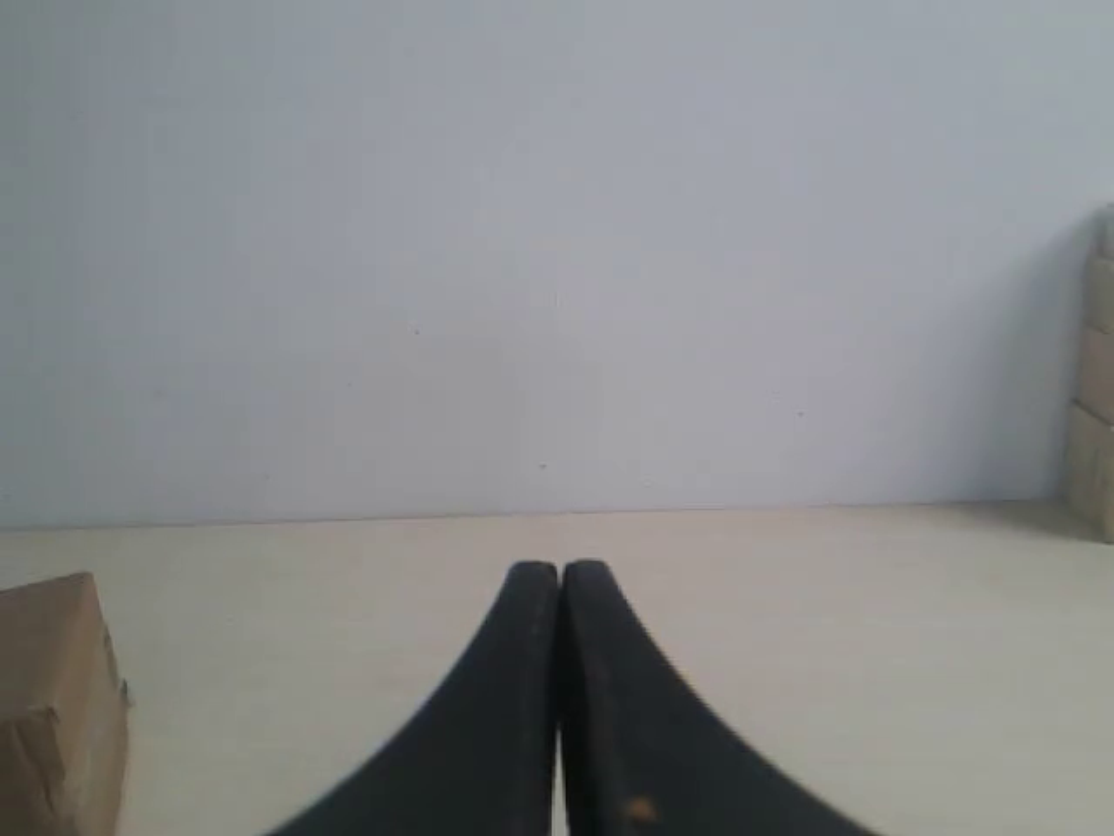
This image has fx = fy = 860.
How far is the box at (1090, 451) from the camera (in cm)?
62.1
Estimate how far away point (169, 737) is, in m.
0.479
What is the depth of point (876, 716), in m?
0.448
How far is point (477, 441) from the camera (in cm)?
70.3
